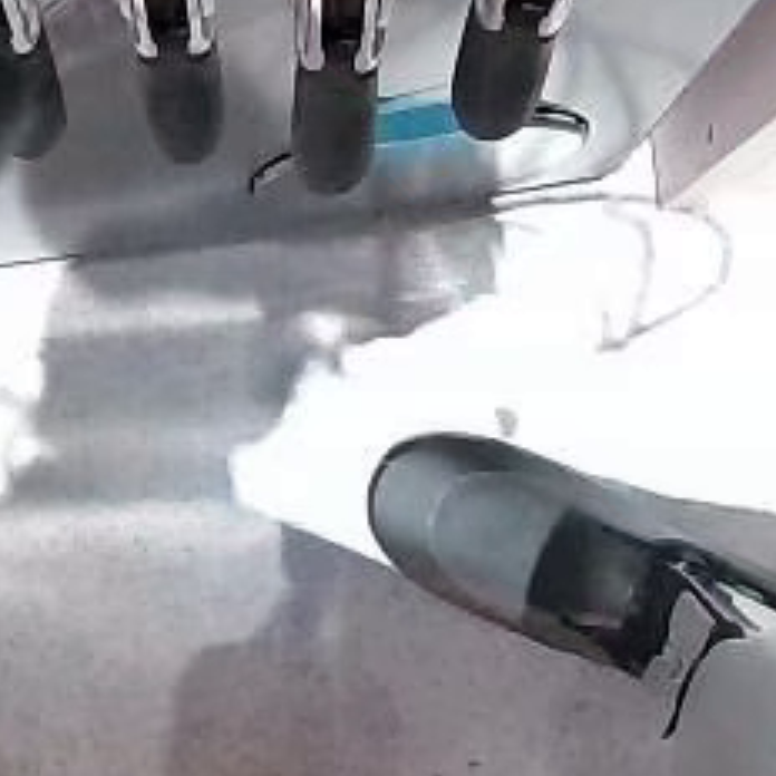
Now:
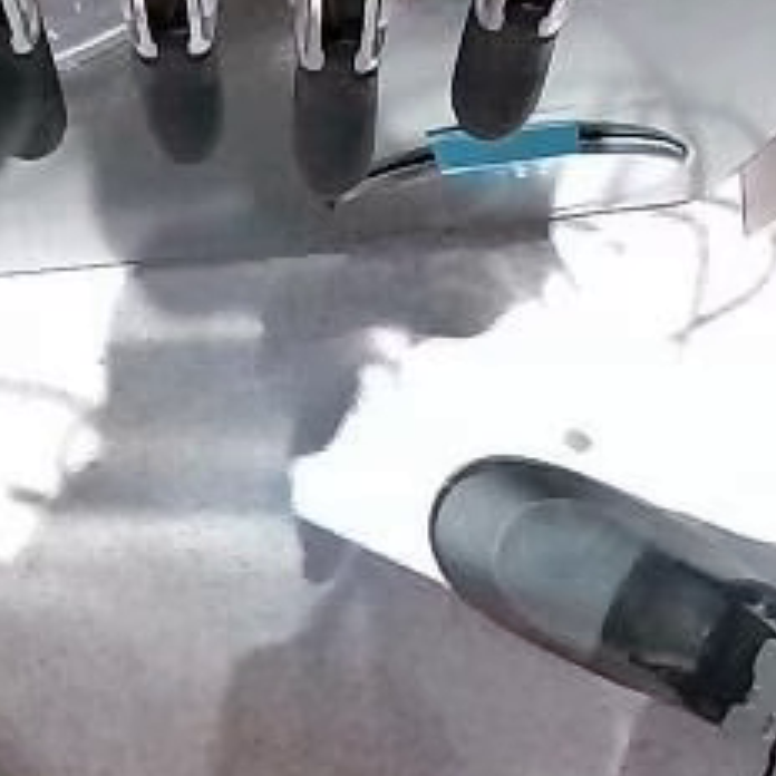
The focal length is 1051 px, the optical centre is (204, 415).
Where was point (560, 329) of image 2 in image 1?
[489, 308]
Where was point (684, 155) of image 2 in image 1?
[586, 129]
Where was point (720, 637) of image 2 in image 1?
[644, 595]
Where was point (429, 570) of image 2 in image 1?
[368, 546]
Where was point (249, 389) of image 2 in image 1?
[188, 378]
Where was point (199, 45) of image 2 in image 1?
on the gripper
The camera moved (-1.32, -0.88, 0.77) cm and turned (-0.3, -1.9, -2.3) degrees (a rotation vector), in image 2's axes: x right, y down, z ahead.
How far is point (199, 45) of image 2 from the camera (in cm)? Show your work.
Same point in image 1: it moves with the camera, so can't triangulate
Estimated depth ≈ 17.1 cm
